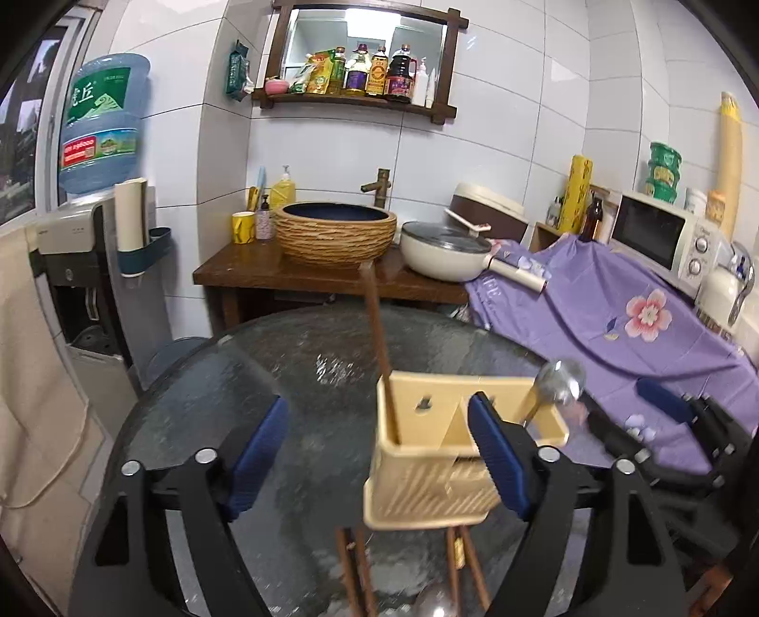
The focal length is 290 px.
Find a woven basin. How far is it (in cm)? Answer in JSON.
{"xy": [314, 232], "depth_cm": 71.4}
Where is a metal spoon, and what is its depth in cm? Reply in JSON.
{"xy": [559, 382], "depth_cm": 20.3}
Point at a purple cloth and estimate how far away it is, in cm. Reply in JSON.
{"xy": [597, 313], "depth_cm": 71.8}
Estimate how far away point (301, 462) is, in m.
0.30
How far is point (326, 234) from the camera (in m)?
0.72
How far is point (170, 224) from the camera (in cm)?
67.0
